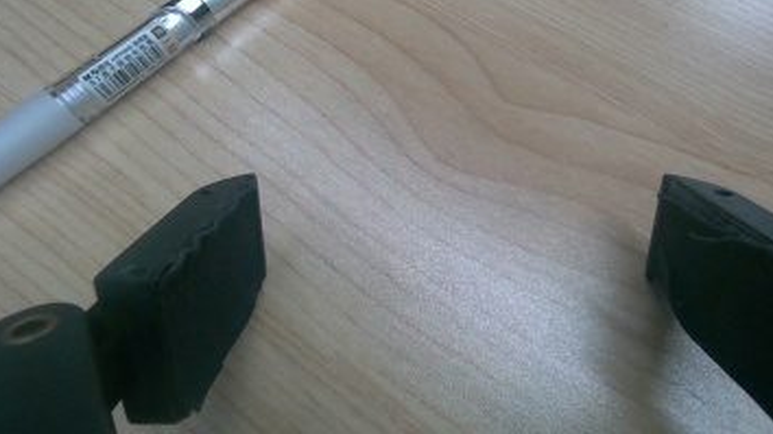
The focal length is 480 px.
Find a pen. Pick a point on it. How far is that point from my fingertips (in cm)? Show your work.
Where the fingertips would meet: pixel (451, 199), depth ~ 11.2 cm
Pen: pixel (53, 114), depth ~ 11.2 cm
Ahead = object depth - fingertip depth = 11.2 - 11.2 = 0.0 cm
Right of the fingertips ~ -9.4 cm
Down from the fingertips ~ -2.0 cm
Total distance = sqrt(ahead**2 + right**2 + down**2) = sqrt(0.0**2 + (-9.4)**2 + (-2.0)**2) = 9.6 cm
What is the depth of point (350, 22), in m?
0.14
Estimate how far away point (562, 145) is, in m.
0.12
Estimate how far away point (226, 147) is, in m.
0.12
